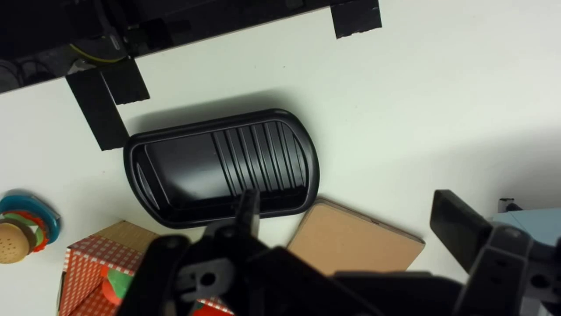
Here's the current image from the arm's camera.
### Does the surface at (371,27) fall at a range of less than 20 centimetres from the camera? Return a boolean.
false

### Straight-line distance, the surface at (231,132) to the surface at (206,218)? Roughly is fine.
about 13 centimetres

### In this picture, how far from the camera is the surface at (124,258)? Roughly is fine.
about 43 centimetres

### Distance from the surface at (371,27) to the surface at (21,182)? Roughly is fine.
about 55 centimetres

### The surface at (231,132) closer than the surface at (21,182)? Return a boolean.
true

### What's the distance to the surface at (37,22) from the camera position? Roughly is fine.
about 40 centimetres

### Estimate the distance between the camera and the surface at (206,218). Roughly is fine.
about 46 centimetres

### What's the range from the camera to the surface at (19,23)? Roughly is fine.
about 40 centimetres

